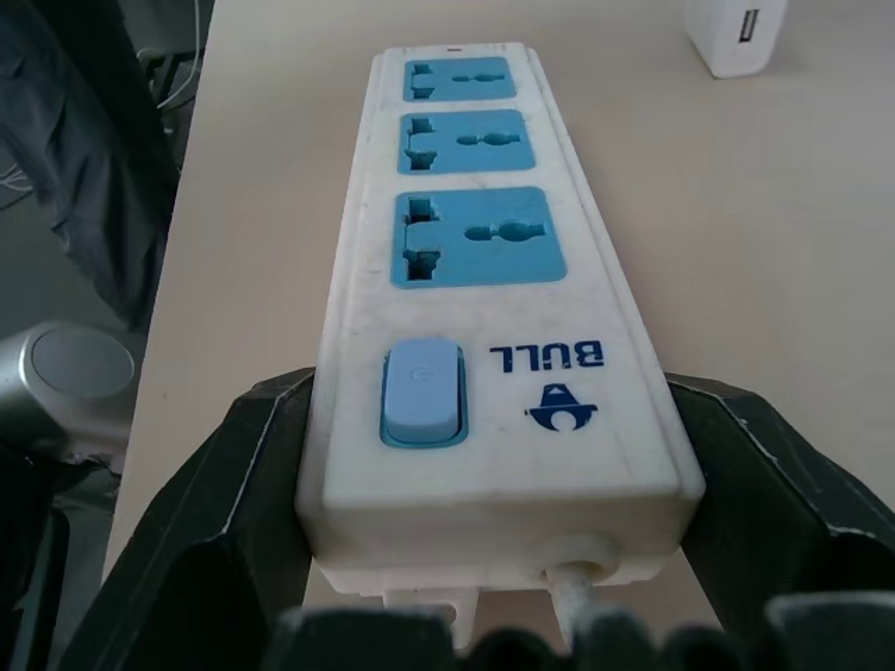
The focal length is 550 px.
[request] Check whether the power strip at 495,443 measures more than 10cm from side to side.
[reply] No.
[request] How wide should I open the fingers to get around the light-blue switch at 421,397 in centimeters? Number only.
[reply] 1.1
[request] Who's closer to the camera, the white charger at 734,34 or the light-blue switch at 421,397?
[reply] light-blue switch
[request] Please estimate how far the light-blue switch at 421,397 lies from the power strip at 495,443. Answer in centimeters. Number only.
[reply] 1.2
